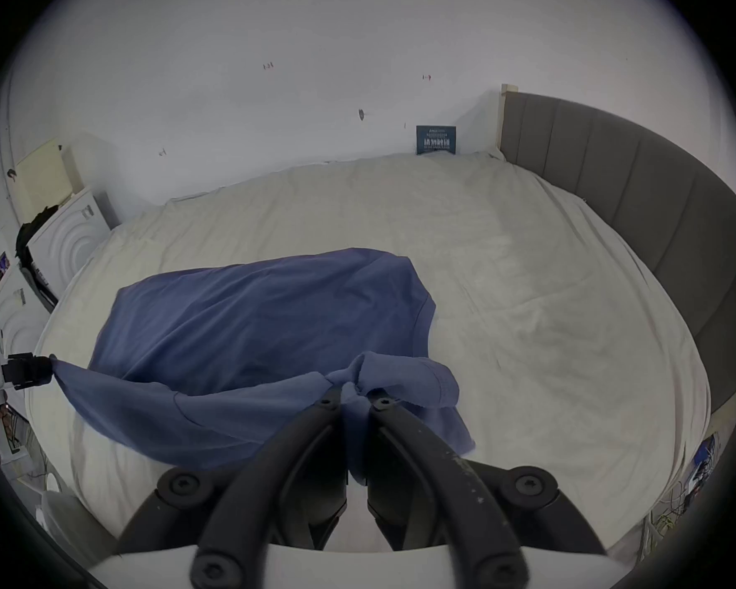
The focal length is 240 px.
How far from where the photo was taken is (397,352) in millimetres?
253

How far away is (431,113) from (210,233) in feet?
3.044

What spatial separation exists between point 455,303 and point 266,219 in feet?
1.469

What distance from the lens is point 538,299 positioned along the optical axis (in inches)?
11.08

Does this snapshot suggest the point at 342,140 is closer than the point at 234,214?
No

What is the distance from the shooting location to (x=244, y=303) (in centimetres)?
29.0

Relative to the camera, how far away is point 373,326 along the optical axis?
0.273m

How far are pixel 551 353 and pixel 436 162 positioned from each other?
2.417ft

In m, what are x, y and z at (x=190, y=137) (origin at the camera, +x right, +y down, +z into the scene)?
(-0.808, -0.709, 0.711)

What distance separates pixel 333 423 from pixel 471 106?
1154 mm

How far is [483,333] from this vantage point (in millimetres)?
262

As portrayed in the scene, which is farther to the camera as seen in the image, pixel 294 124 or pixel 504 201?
pixel 294 124

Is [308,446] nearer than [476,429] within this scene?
Yes

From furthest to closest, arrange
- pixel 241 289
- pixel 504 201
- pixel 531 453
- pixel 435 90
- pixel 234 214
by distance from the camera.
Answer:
pixel 435 90
pixel 234 214
pixel 504 201
pixel 241 289
pixel 531 453

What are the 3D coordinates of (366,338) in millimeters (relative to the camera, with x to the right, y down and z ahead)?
(-1, 49, 265)

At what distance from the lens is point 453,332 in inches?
10.56

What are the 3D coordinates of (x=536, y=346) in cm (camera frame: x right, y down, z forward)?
(20.6, 6.5, 24.0)

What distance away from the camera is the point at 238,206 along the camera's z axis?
597 mm

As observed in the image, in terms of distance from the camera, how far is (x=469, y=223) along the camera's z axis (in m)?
0.412

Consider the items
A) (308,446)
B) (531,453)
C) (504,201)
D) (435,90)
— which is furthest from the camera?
(435,90)

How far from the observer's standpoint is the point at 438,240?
0.383 metres

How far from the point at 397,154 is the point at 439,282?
77.2cm

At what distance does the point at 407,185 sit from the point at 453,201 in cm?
14.7
